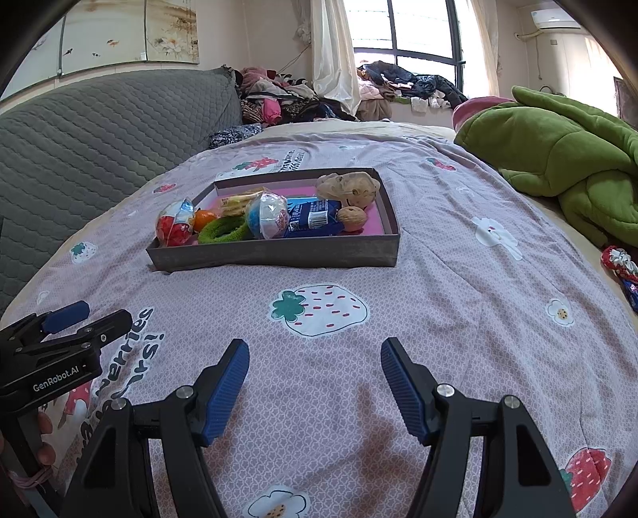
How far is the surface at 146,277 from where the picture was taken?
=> 25.2 centimetres
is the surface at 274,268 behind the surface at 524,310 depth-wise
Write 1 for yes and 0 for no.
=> 1
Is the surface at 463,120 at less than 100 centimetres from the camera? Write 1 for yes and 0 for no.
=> 1
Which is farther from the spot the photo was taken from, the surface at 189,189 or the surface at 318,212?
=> The surface at 189,189
